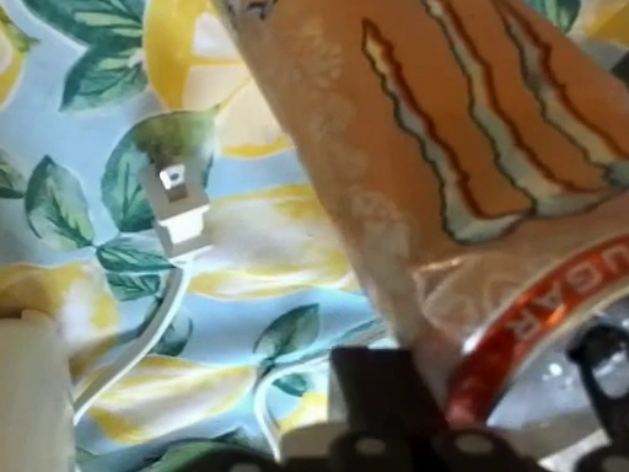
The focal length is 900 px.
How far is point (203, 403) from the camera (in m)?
0.420
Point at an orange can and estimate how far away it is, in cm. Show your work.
Position in the image: (511, 200)
Opposite edges: (328, 214), (584, 55)
Size in the image = sqrt((584 - 328)^2 + (214 - 55)^2) = 301 px
Physical size: about 5.5 cm
Distance = focal length * physical size / size in the image = 900 * 5.5 / 301 = 16.4 cm
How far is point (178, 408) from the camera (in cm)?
42.2
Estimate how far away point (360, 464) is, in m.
0.124
